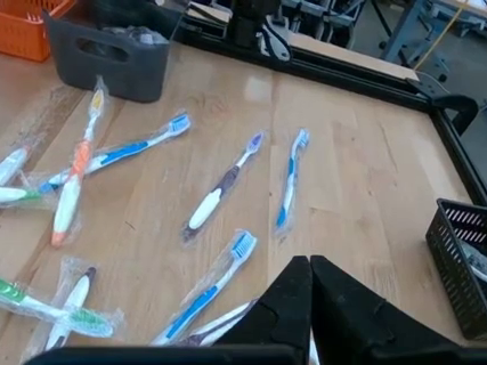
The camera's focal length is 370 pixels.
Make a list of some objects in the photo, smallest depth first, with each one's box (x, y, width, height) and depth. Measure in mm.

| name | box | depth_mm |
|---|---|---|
| orange and white toothbrush | [51, 76, 55, 170] | 318 |
| blue and white toothbrush | [151, 230, 107, 116] | 344 |
| dark gray plastic bin | [43, 0, 138, 103] | 433 |
| blue and white toothbrush | [39, 113, 153, 80] | 438 |
| blue and white toothbrush | [276, 129, 33, 103] | 498 |

